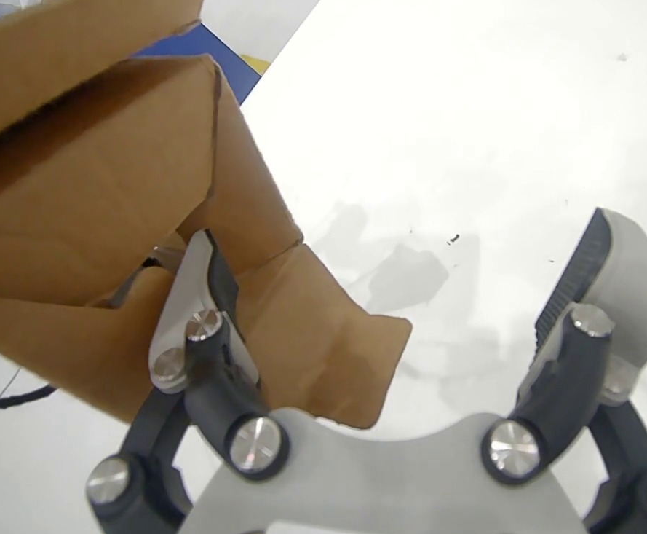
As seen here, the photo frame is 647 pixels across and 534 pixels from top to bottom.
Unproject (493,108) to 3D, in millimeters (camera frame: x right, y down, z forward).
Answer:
(158, -144, 289)

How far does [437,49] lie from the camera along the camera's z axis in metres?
0.353

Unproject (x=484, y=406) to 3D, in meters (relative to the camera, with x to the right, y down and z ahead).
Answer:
(0.108, 0.094, 0.233)

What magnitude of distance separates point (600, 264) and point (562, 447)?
0.041 m

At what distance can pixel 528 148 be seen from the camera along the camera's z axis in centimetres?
25.9

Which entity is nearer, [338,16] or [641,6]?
[641,6]

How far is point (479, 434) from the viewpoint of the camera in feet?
0.201

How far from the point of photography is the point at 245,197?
14.2cm

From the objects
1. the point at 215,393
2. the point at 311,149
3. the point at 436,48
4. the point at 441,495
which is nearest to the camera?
the point at 441,495

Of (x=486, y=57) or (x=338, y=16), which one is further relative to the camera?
(x=338, y=16)

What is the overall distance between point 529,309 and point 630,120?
0.161 metres

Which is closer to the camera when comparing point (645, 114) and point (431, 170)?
point (645, 114)

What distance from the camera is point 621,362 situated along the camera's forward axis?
7.3cm

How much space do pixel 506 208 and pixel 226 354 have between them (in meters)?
0.247

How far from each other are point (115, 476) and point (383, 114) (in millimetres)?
379

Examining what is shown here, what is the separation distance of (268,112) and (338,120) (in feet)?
0.519

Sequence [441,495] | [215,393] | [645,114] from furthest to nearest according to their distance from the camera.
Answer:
1. [645,114]
2. [215,393]
3. [441,495]

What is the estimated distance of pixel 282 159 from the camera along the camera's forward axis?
18.05 inches

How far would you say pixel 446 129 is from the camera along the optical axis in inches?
12.38

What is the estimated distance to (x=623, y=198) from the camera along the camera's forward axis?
20.7 centimetres

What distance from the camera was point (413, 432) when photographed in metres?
0.258

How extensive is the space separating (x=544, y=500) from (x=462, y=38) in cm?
41.9

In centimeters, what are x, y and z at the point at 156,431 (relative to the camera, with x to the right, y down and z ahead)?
(-3.5, 3.5, 8.5)
